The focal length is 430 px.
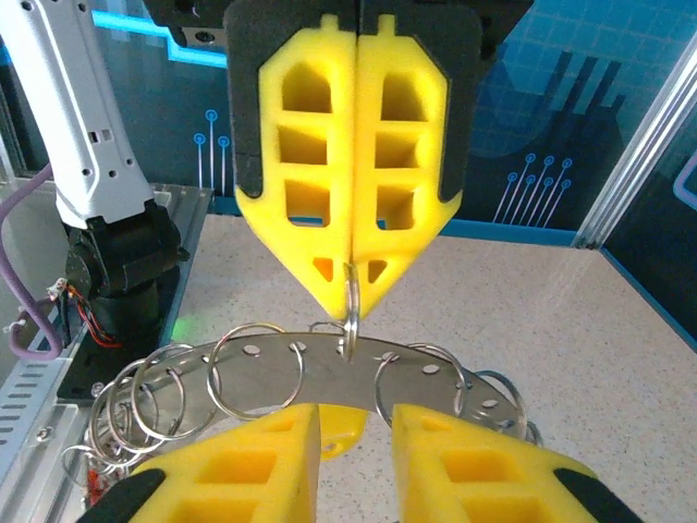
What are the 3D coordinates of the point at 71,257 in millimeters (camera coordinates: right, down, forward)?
(-239, -7, 362)

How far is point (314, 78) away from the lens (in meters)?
0.089

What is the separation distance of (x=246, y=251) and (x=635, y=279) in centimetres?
68.1

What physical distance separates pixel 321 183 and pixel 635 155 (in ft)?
2.765

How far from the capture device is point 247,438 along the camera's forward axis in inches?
2.89

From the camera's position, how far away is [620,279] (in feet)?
2.383

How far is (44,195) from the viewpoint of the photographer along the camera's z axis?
2.038 ft

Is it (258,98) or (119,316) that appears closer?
(258,98)

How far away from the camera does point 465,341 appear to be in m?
0.535

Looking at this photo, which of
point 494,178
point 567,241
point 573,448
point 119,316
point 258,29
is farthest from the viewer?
point 567,241

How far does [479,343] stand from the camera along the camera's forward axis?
53.6 cm

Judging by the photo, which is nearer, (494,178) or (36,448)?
(36,448)

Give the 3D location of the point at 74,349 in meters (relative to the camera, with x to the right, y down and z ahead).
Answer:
(-0.276, 0.083, 0.423)

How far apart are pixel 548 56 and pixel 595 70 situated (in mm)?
87

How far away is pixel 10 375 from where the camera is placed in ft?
1.275

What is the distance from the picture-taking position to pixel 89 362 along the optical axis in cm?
40.8

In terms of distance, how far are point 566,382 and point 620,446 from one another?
3.27 inches
